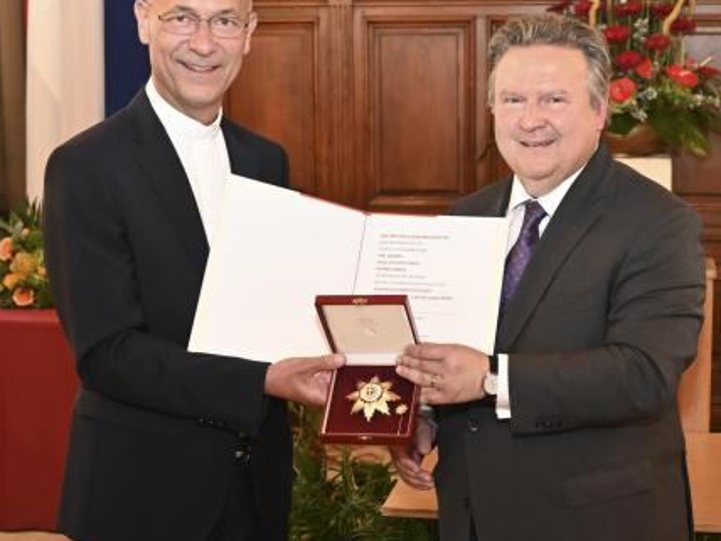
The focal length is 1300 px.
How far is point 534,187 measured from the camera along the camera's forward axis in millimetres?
2358

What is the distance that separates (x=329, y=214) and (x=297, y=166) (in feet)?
13.2

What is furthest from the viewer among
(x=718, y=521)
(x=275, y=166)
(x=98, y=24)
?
(x=98, y=24)

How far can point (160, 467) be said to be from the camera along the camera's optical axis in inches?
93.6

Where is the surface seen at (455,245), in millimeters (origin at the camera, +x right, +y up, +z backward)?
(164, 43, -2226)

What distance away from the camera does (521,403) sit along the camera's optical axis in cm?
215

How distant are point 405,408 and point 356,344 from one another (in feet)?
0.45

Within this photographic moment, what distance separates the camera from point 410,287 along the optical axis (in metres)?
2.22

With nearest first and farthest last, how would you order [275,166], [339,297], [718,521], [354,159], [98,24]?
1. [339,297]
2. [275,166]
3. [718,521]
4. [98,24]
5. [354,159]

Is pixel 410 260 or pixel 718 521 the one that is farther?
pixel 718 521

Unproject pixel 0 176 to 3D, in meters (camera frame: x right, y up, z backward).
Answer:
(-1.74, 0.46, -6.35)

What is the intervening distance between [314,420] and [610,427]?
2.35 meters

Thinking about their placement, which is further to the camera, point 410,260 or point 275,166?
point 275,166

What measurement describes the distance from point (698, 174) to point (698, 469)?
8.27 ft

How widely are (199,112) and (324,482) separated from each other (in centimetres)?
211

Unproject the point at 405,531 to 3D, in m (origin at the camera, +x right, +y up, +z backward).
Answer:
(0.13, -0.77, -3.83)

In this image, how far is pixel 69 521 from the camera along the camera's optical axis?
2425mm

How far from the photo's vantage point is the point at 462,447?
2.32 metres

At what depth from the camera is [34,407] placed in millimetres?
4658

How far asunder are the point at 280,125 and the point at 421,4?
891 mm

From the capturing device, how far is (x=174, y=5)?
7.71ft

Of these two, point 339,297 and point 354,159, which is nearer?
point 339,297

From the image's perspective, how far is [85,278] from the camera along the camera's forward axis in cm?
228
